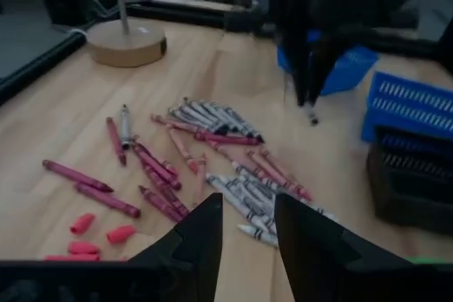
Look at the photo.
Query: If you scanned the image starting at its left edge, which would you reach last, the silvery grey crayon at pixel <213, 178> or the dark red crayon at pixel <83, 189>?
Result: The silvery grey crayon.
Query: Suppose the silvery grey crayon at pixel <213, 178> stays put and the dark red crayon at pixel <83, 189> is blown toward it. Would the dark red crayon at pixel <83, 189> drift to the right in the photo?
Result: Yes.
